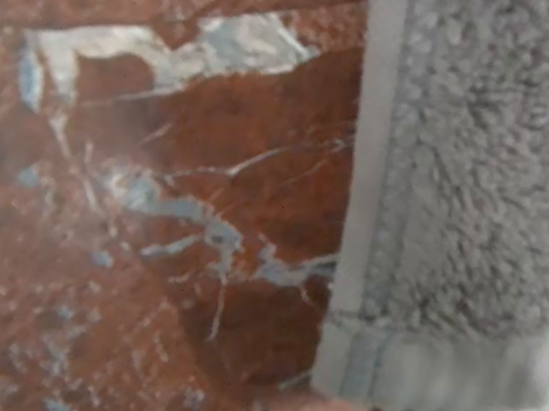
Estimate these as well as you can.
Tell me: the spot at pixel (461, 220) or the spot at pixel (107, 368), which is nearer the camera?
The spot at pixel (461, 220) is in front.
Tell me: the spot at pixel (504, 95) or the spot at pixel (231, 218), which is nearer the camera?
The spot at pixel (504, 95) is in front.
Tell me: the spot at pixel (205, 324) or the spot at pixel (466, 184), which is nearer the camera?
The spot at pixel (466, 184) is in front.
